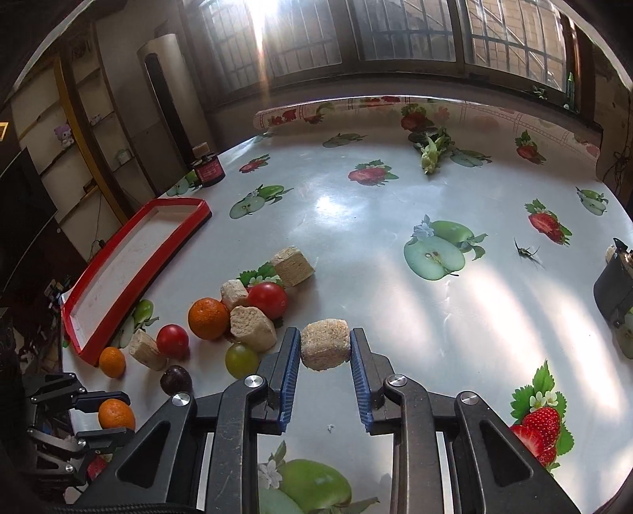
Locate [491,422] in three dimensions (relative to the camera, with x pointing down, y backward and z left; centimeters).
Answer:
(4.8, -5.2, -5.4)

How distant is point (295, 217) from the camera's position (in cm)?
29.8

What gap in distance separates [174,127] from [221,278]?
197.2 cm

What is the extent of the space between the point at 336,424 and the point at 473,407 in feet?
0.334

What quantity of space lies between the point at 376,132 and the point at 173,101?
1.830 meters

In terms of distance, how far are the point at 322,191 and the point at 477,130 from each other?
381 millimetres

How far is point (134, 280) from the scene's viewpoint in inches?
9.52

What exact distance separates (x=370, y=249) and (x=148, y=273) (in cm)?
28.0

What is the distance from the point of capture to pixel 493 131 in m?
0.358

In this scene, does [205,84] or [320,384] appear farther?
[205,84]

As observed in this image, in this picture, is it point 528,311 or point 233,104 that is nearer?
point 528,311

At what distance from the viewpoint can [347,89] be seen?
42.64 inches

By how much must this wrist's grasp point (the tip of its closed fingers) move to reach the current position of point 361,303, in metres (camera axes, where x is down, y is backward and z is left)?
(-0.011, -0.067, -0.030)

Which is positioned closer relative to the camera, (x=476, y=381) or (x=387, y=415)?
(x=387, y=415)

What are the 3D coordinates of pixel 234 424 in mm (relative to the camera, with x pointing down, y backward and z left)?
(45, -58, 26)

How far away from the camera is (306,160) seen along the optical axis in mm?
424

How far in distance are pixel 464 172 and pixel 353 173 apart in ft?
0.587

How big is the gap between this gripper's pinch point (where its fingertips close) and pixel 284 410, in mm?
57

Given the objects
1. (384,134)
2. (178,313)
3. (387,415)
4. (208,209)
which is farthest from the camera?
(384,134)

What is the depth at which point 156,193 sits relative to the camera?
172.0cm

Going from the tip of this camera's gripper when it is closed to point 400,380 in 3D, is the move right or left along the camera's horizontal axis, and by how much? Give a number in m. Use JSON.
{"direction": "right", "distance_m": 0.026}

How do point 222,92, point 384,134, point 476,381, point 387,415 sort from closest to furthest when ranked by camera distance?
1. point 387,415
2. point 476,381
3. point 384,134
4. point 222,92

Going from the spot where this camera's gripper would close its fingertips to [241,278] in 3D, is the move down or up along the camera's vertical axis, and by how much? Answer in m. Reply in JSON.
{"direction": "up", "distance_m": 0.030}

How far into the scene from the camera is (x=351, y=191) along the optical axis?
31.5 centimetres

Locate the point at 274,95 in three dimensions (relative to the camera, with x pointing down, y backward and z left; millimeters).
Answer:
(-1211, -1328, 332)

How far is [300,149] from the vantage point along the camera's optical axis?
0.481m

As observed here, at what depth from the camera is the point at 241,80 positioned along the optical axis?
1.545m
